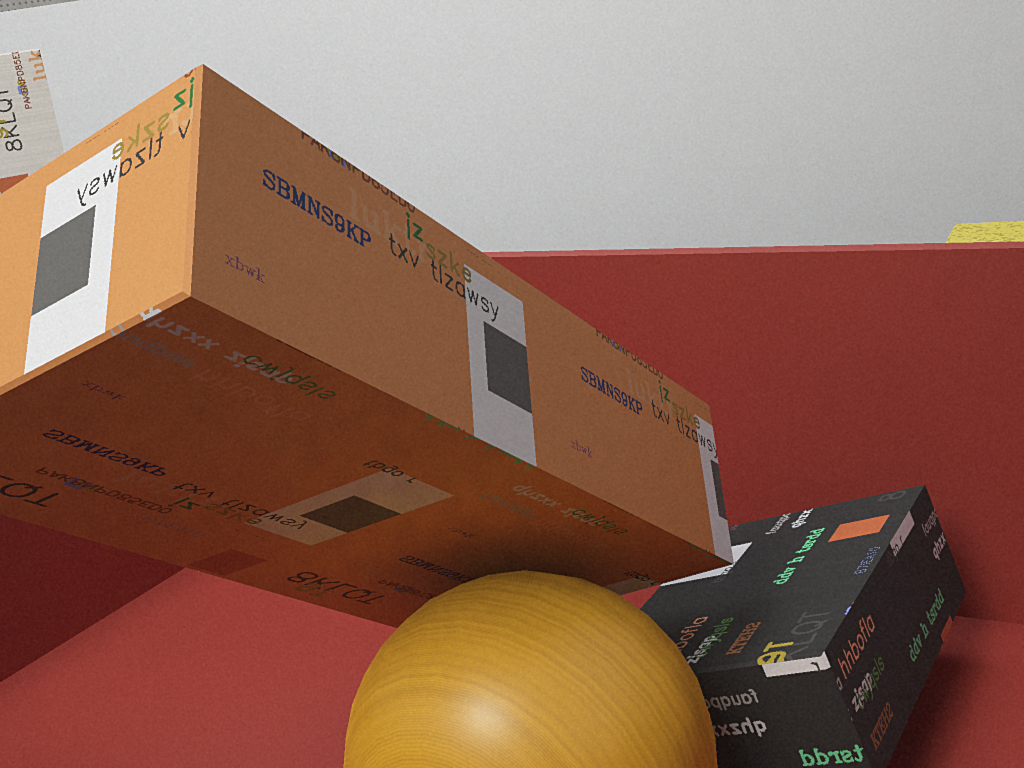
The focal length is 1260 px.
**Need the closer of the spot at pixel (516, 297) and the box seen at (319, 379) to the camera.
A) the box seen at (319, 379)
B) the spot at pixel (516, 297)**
A) the box seen at (319, 379)

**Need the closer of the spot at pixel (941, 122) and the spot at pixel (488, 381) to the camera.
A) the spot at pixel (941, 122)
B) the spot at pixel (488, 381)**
B) the spot at pixel (488, 381)

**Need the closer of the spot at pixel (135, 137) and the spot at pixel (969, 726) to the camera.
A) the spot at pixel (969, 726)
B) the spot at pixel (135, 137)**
B) the spot at pixel (135, 137)

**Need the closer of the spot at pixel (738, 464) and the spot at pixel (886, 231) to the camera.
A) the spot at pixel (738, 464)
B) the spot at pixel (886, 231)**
A) the spot at pixel (738, 464)

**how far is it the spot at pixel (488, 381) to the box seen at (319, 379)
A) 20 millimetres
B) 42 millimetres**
B) 42 millimetres

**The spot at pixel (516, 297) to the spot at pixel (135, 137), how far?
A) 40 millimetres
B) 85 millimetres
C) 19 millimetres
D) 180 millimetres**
B) 85 millimetres

